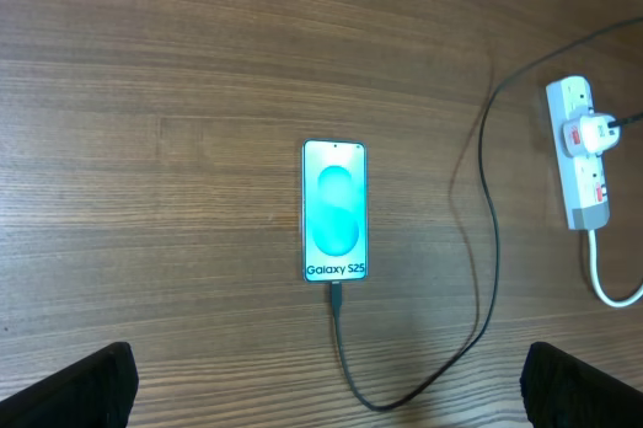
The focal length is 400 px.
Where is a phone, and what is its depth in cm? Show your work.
Location: (333, 159)
Edge pixels: (334, 140), (334, 279)
Size in pixels = 279 - 140 = 139 px
Physical size: about 14.5 cm
Distance from the camera = focal length * physical size / size in pixels = 400 * 14.5 / 139 = 41.7 cm
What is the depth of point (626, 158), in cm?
60.0
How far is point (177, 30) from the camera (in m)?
0.376
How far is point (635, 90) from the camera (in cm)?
61.3
